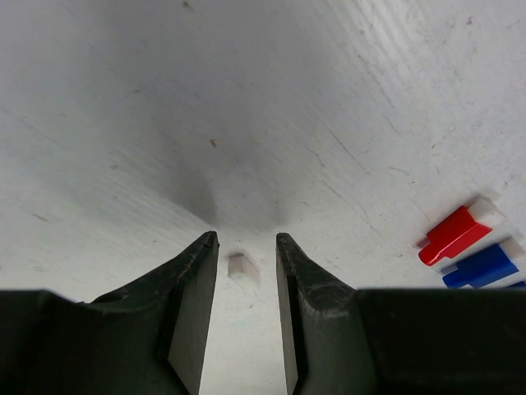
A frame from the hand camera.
Q1. Estimate how far from the lens the red plastic cap is. (in cm) Roughly is fine. Number only.
A1. 15

Q2. The red plastic cap, length end to end? (in cm) Roughly is fine. Number only.
A2. 3

Q3. How about the red plastic cap, does it exceed 3 cm across?
A3. nope

